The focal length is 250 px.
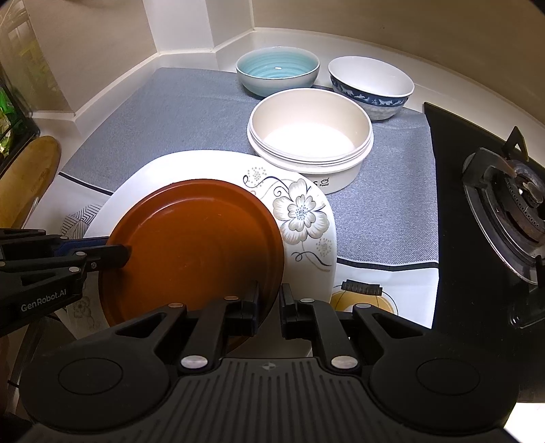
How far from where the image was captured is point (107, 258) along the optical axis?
0.154 m

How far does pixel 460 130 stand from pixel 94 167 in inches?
21.79

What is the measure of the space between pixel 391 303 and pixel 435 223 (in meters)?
0.082

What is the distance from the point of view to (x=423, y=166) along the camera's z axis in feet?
0.750

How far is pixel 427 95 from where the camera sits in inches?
13.83

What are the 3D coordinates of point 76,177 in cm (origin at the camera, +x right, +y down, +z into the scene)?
(-27.6, -7.2, 27.8)

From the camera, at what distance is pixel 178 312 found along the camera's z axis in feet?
0.263

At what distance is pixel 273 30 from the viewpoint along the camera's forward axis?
0.413 meters

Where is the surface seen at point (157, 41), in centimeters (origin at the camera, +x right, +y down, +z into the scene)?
(-22.7, -37.6, 37.3)

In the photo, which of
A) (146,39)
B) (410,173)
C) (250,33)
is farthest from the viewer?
(250,33)

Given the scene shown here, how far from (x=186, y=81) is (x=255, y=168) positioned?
0.287 meters

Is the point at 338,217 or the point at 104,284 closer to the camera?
the point at 104,284

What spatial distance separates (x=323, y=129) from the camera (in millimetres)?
275

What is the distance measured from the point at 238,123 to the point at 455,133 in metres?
0.322

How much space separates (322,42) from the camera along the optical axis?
15.50 inches

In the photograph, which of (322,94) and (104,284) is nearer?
(104,284)

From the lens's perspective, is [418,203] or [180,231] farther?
[418,203]

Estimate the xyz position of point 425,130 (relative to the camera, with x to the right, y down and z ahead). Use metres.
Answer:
(0.198, -0.124, 0.262)

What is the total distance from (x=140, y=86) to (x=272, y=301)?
1.578ft

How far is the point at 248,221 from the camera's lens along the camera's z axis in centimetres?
17.2

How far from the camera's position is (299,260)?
0.180 m

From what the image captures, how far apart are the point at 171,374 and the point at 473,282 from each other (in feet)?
0.837

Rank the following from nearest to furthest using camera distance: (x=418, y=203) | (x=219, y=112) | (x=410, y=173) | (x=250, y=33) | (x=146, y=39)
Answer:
(x=418, y=203) → (x=410, y=173) → (x=219, y=112) → (x=146, y=39) → (x=250, y=33)
